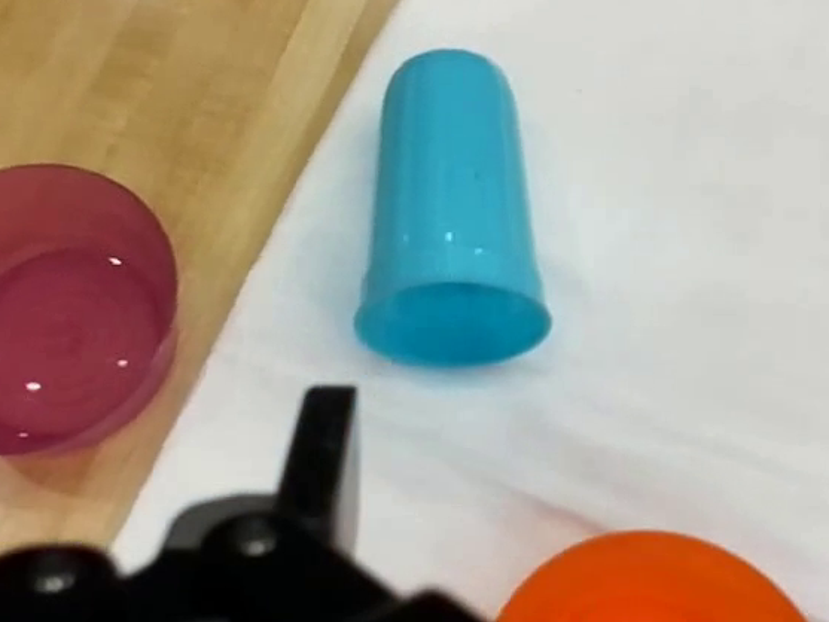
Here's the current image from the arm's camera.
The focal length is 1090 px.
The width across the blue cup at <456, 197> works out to 6 cm.
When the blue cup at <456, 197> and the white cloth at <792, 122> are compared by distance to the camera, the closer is the blue cup.
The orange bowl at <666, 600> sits 39 cm from the camera.
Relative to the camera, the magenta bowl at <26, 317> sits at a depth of 48 cm.
